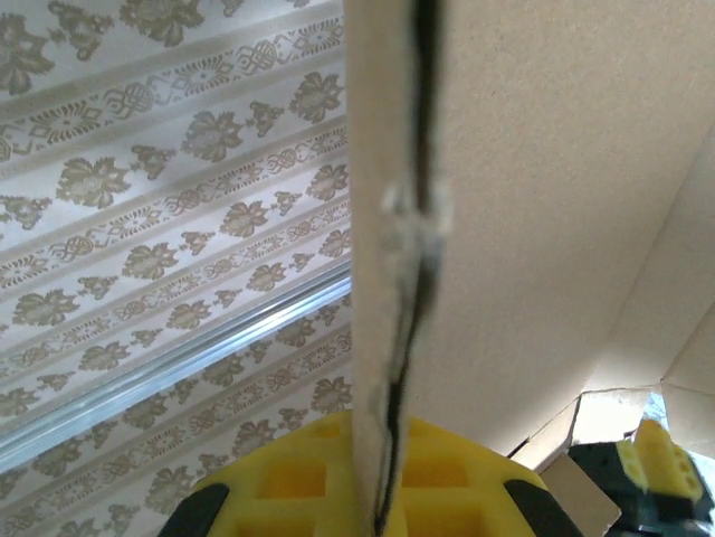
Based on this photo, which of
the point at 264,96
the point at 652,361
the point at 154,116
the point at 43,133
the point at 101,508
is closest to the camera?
the point at 652,361

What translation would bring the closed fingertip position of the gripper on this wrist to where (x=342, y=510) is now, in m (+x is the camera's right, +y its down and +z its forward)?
(-0.004, -0.003, -0.035)

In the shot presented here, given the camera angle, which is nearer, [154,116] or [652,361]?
[652,361]

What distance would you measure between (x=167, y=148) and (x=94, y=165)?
74 mm

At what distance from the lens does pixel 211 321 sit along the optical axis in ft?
2.398

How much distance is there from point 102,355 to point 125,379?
2.76 inches

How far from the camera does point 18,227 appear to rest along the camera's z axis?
1.485 ft

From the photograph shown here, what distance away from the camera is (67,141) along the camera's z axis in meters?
0.419

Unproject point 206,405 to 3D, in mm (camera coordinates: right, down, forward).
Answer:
(-250, 222, 702)

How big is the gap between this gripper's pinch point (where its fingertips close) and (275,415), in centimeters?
64.1

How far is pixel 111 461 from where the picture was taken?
0.657m

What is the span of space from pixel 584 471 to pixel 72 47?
0.539m

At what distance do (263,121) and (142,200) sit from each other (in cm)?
17.0

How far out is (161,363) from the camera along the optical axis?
71.3cm

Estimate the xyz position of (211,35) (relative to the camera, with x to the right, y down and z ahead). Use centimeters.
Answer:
(-14.5, -22.6, 42.0)

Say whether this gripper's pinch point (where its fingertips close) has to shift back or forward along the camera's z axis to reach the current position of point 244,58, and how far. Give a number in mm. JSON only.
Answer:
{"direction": "forward", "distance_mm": 360}

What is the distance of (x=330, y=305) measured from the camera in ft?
2.625

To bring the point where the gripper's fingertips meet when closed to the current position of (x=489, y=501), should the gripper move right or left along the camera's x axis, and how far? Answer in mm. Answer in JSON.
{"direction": "right", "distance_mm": 16}

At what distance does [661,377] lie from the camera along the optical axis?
0.263 metres

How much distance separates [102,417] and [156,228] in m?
0.360

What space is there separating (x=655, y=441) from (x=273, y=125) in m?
0.493

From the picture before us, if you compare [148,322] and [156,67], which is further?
[148,322]

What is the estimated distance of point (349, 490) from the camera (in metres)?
0.062

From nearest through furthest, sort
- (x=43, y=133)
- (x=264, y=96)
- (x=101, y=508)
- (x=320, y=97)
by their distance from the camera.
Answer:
(x=43, y=133)
(x=264, y=96)
(x=320, y=97)
(x=101, y=508)

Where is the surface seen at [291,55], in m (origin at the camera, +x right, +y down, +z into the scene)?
(-0.077, -0.234, 0.477)

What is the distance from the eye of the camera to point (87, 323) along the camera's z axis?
59.3 cm

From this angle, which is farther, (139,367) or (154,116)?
(139,367)
